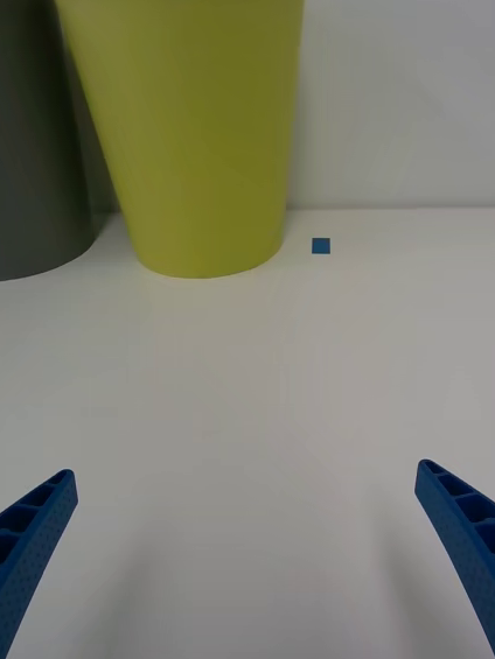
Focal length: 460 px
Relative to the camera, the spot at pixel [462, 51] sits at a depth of 46.1 cm.
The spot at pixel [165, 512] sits 23.4 cm from the camera.
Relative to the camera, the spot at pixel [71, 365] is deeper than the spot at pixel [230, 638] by 15.4 cm.
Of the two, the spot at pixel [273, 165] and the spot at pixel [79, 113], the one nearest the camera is the spot at pixel [273, 165].
